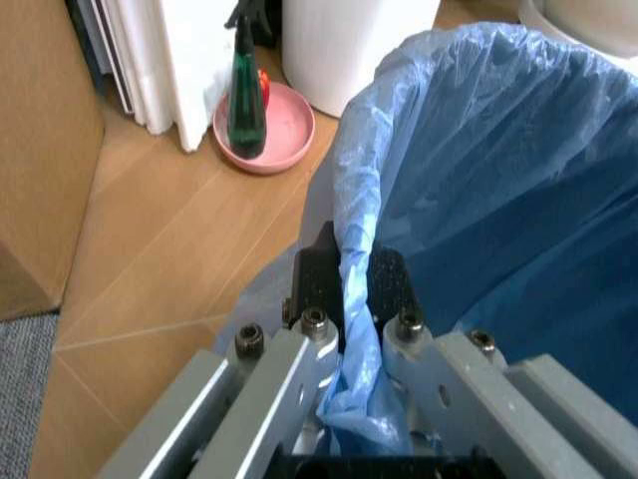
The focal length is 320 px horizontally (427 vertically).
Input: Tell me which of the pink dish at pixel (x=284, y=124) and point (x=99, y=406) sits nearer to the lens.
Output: Point (x=99, y=406).
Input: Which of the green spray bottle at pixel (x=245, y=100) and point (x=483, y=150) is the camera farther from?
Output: The green spray bottle at pixel (x=245, y=100).
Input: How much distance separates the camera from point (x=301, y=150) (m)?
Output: 0.674 m.
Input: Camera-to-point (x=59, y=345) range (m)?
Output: 0.457 m.
